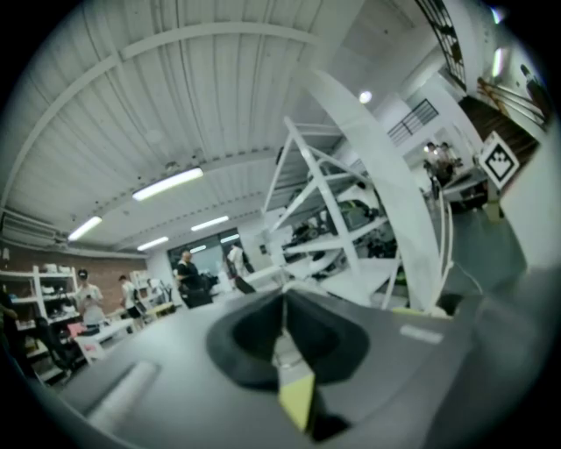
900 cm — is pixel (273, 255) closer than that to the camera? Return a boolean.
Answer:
true
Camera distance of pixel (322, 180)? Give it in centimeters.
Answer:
About 76.2 cm from the camera.
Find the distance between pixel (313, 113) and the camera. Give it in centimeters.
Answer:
I'd say 176.9 cm.
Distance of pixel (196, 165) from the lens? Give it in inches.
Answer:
It's roughly 76.3 in from the lens.
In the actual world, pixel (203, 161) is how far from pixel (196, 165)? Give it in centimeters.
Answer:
Around 14.4 cm, point to point.
